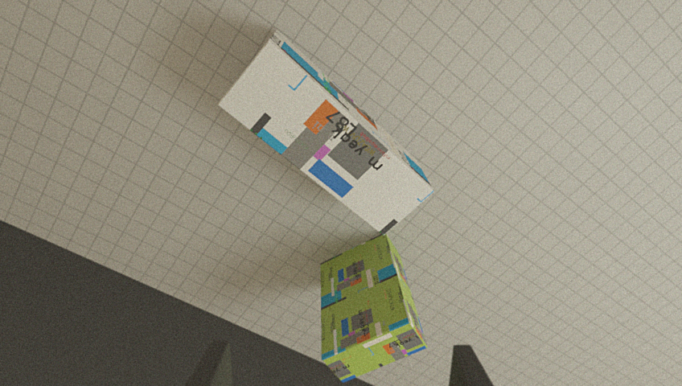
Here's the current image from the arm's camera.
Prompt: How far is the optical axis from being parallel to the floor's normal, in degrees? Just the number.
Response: 29

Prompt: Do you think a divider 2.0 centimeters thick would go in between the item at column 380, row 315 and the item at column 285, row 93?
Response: yes

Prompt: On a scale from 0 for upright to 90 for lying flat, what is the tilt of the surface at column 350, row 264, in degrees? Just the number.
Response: 0

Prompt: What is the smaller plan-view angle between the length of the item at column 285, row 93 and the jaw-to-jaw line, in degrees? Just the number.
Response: 43

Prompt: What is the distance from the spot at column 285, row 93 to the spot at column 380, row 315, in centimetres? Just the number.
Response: 17.7

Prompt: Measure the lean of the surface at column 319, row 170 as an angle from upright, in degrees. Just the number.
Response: 90

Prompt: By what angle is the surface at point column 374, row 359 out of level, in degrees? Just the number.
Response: 0

